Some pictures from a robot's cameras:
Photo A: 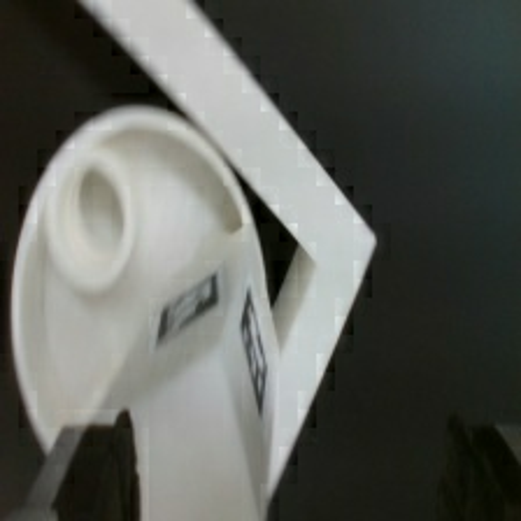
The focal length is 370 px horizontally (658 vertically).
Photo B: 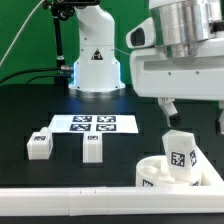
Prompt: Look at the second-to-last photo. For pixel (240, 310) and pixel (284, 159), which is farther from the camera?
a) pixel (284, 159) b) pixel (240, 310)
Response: a)

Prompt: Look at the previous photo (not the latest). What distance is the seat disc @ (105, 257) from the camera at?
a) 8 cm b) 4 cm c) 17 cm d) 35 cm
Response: c)

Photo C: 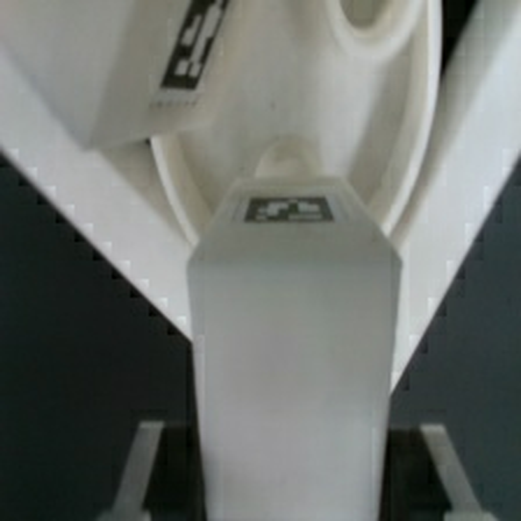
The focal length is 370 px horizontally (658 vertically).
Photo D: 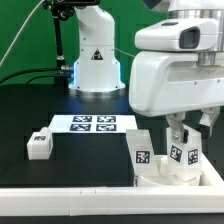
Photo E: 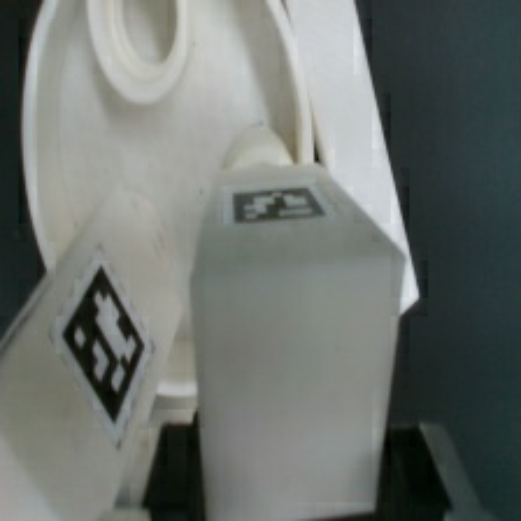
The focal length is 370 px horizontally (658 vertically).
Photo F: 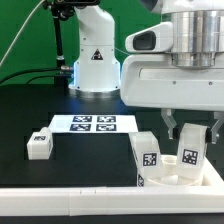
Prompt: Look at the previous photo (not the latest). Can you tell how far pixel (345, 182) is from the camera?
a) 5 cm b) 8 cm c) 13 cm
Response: c)

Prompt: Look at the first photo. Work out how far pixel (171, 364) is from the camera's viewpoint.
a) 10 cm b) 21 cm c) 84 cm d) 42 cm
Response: a)

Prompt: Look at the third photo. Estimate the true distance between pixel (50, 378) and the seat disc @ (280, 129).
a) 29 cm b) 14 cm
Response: b)

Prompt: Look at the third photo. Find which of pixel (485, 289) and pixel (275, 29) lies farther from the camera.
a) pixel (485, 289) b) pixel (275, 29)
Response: a)

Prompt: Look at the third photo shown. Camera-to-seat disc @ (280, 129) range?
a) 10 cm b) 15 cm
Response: b)

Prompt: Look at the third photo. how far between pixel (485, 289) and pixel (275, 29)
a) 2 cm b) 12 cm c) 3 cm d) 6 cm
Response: b)

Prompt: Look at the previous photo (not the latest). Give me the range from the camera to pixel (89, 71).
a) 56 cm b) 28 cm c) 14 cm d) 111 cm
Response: c)

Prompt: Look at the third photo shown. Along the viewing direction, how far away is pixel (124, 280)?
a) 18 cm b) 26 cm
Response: a)

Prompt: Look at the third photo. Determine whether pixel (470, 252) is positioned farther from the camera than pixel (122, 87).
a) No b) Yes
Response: b)

